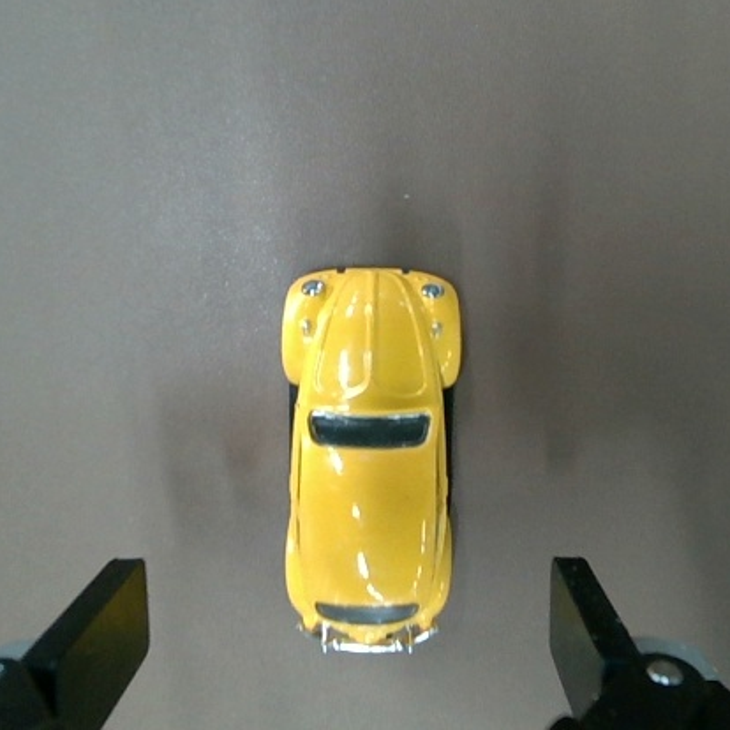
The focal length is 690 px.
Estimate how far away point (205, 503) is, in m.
0.20
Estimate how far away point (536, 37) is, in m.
0.18
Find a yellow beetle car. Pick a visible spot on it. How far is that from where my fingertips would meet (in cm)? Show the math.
Where the fingertips would meet: at (350, 572), depth ≈ 16.4 cm
Yellow beetle car: at (371, 334), depth ≈ 17.1 cm
Ahead = object depth − fingertip depth = 17.1 − 16.4 = 0.7 cm
Right of the fingertips ≈ 0.5 cm
Down from the fingertips ≈ -5.7 cm
Distance = √(ahead² + right² + down²) = √(0.7² + 0.5² + (-5.7)²) = 5.8 cm
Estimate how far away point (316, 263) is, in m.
0.19
